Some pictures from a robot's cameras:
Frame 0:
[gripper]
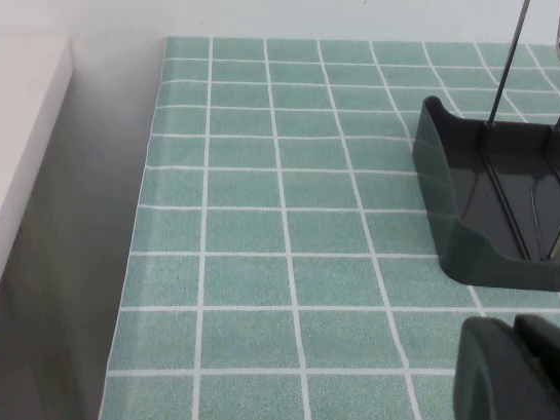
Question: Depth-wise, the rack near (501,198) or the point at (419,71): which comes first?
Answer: The rack near (501,198)

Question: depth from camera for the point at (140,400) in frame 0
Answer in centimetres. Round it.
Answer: 26 centimetres

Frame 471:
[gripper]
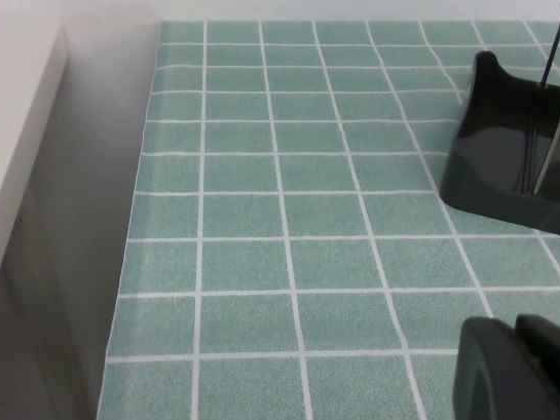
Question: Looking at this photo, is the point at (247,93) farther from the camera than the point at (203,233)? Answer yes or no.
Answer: Yes

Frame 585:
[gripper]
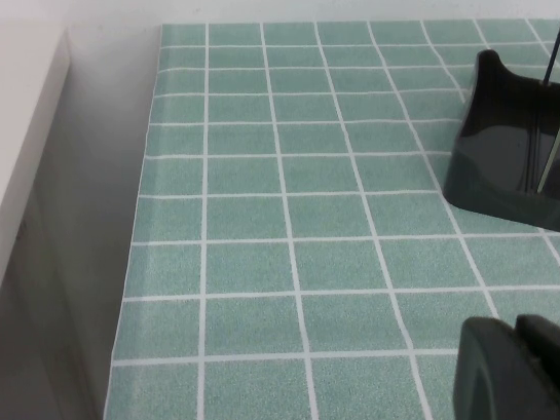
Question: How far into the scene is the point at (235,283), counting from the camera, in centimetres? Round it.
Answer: 31 centimetres

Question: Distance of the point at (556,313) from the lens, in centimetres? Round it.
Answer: 31 centimetres

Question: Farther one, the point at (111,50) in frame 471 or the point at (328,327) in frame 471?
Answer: The point at (111,50) in frame 471

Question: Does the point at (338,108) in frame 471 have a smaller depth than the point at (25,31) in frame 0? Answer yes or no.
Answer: Yes

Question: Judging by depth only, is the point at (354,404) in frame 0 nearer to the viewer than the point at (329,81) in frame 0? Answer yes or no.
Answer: Yes

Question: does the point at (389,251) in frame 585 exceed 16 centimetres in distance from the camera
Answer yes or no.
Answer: Yes

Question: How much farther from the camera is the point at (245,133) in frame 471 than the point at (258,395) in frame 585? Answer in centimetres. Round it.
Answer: 14 centimetres

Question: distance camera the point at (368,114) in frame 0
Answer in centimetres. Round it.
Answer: 46 centimetres

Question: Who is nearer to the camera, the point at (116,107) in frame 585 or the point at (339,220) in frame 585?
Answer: The point at (339,220) in frame 585

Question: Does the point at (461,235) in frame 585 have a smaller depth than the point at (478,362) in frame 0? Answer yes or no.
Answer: No

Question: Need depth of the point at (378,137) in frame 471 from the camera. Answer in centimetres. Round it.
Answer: 42 centimetres

